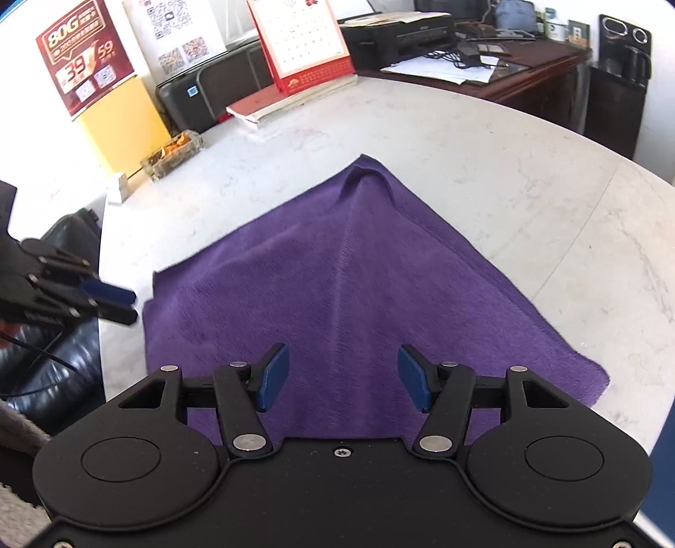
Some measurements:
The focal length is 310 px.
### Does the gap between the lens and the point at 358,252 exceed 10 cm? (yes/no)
yes

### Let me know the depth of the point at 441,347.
The point at 441,347 has a depth from the camera of 19.1 cm.

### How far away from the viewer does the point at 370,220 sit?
The point at 370,220 is at a depth of 25.9 cm.

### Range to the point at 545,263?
The z-distance from the camera to the point at 545,263 is 21.4 cm.

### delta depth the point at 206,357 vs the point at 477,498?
From the camera, the point at 206,357 is more distant than the point at 477,498 by 17.4 cm.

